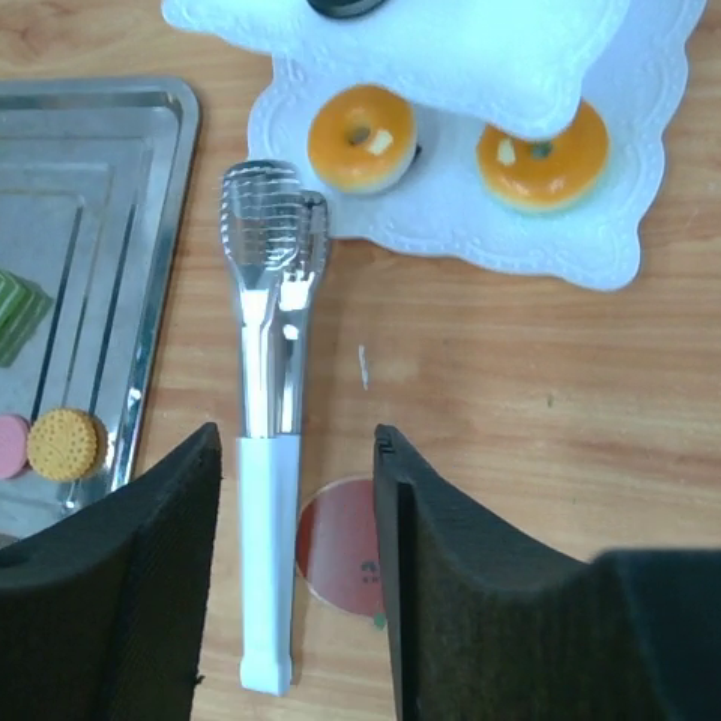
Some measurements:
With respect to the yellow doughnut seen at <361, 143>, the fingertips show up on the left side of the frame.
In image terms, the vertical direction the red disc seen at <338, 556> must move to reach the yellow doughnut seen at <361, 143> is up.
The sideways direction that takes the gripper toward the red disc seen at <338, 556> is right.
